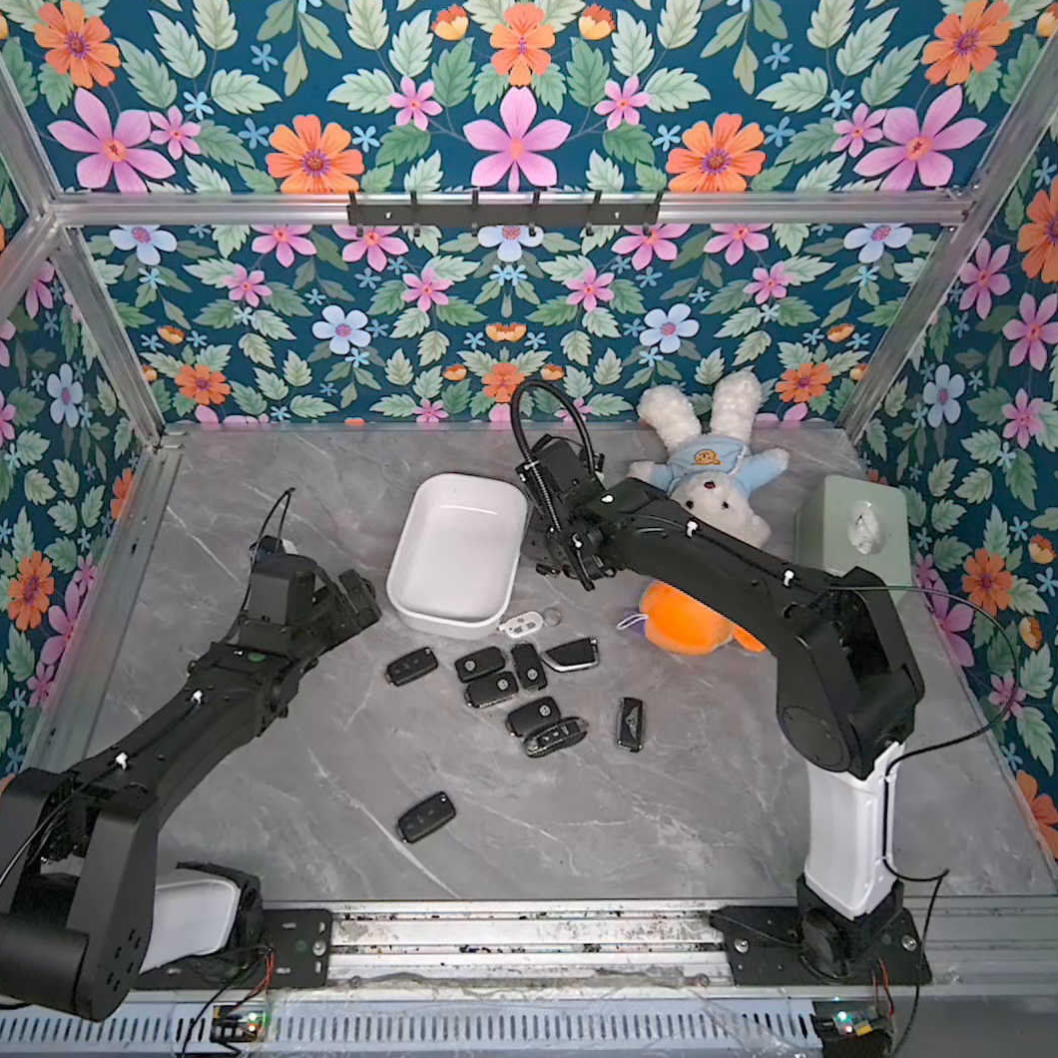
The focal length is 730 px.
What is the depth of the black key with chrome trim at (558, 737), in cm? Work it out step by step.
Edges: (525, 751), (591, 723)
Actual size ~ 8.8 cm
Size in pixels = sqrt((591 - 525)**2 + (751 - 723)**2) = 72 px
Distance = focal length * actual size / size in pixels = 730 * 8.8 / 72 = 89.2 cm
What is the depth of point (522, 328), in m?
1.120
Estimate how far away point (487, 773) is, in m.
0.873
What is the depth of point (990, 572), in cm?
95.3
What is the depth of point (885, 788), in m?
0.572
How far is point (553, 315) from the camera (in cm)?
110.1
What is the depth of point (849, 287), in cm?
106.2
